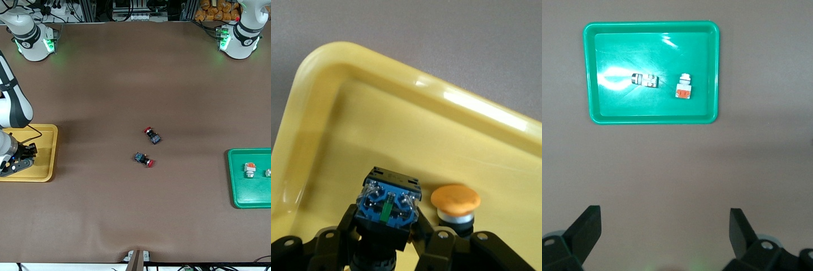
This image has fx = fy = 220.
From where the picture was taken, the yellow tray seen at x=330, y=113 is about 183 millimetres away.
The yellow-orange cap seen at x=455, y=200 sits 171 millimetres from the camera.
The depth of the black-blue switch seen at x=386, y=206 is 124 millimetres.
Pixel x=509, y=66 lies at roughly 177 millimetres from the camera.
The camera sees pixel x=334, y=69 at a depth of 157 millimetres.
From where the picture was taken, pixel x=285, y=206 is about 184 millimetres away.
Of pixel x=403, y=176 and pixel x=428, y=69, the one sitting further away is pixel x=428, y=69.
